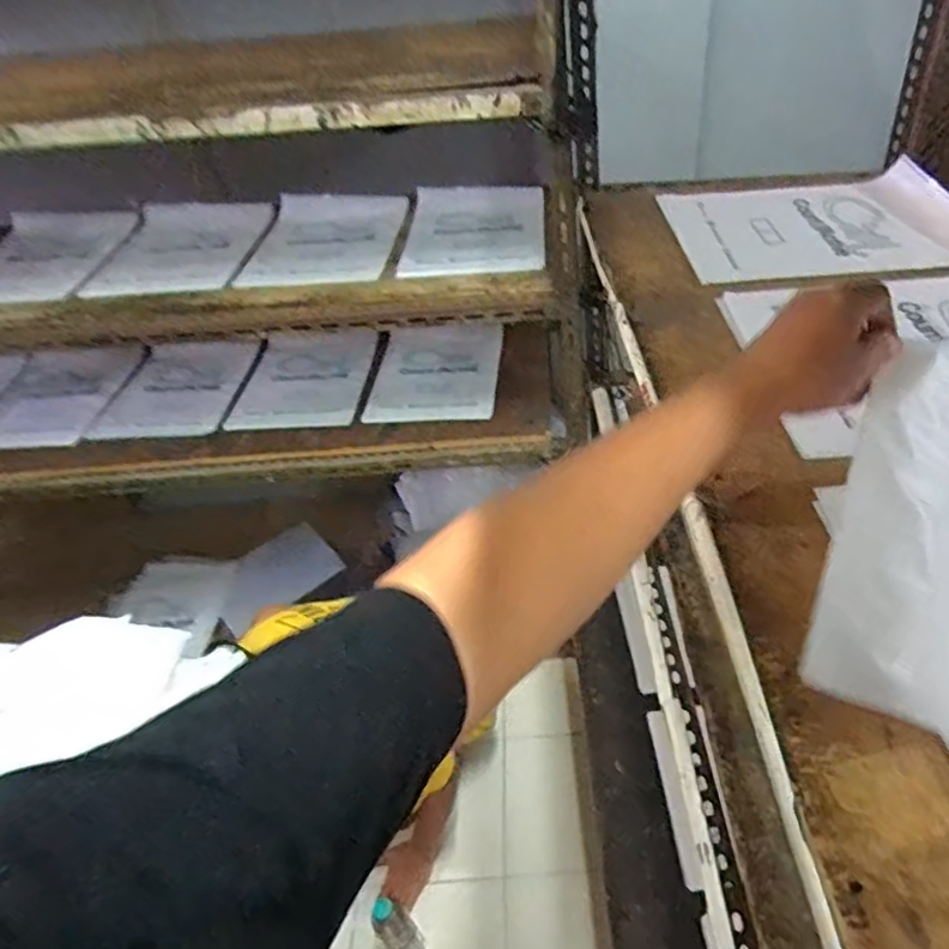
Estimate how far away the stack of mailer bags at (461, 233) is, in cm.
142.9
